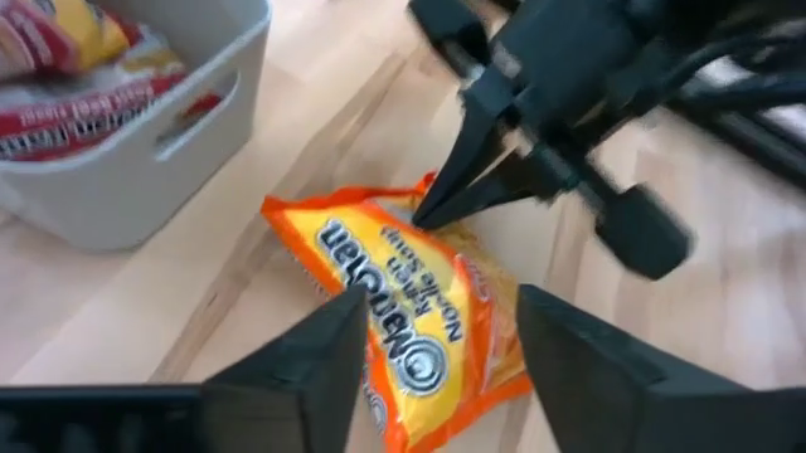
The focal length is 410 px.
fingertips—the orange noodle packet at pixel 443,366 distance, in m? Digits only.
0.08

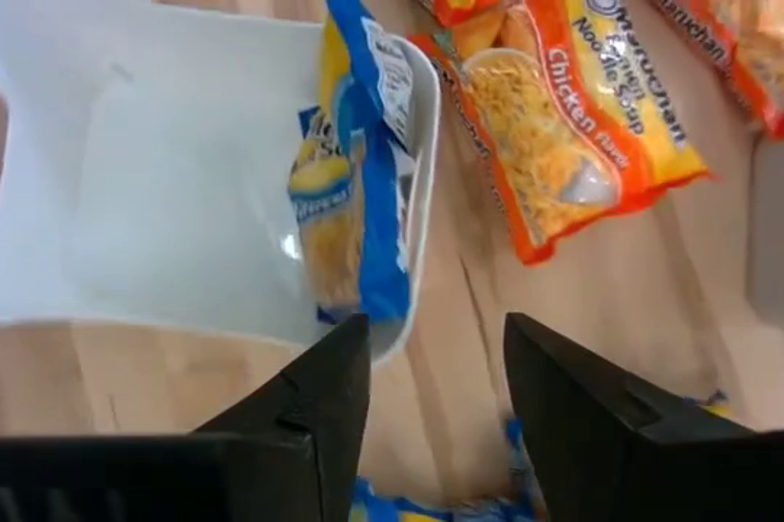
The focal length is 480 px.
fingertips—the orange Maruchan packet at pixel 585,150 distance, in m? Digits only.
0.17

